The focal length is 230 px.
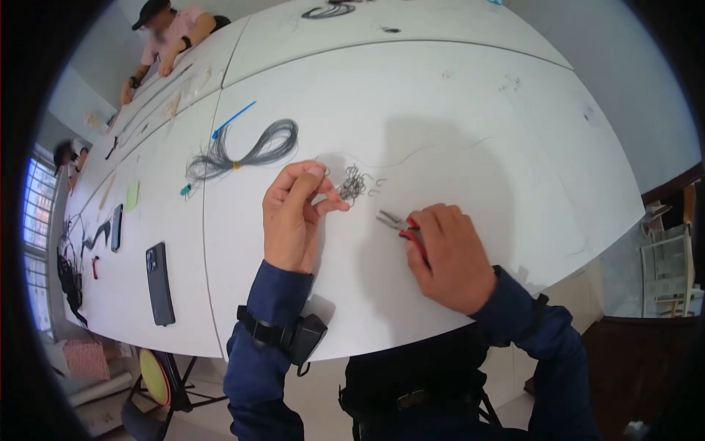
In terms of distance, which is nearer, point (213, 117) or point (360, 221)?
point (360, 221)

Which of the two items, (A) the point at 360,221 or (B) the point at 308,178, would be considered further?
(A) the point at 360,221

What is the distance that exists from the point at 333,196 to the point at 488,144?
0.946ft

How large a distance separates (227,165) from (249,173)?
0.197 ft

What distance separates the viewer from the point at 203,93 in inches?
15.11

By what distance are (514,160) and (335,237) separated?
1.085 feet

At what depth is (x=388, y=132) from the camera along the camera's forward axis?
13.11 inches

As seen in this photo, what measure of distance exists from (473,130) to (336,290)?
0.350 meters

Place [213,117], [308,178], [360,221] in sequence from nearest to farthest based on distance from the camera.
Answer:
1. [308,178]
2. [360,221]
3. [213,117]

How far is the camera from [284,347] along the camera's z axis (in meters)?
0.234

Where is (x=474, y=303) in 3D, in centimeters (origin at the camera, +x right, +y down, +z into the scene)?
(11.7, 7.9, 21.9)

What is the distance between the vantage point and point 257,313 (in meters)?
0.215

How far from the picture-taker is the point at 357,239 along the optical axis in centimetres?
29.5

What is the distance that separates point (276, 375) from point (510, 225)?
39.5 cm

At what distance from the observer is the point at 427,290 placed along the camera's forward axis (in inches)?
9.62

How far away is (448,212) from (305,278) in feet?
0.601

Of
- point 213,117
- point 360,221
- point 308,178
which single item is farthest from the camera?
point 213,117

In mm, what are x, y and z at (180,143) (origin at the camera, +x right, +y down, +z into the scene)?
(-442, -211, 363)

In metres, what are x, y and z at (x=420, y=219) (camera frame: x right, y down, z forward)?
(0.063, -0.015, 0.260)

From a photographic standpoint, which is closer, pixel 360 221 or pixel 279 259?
pixel 279 259

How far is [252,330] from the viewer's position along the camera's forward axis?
0.215 m

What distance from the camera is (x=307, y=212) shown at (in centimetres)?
26.4

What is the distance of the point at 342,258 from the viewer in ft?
0.967
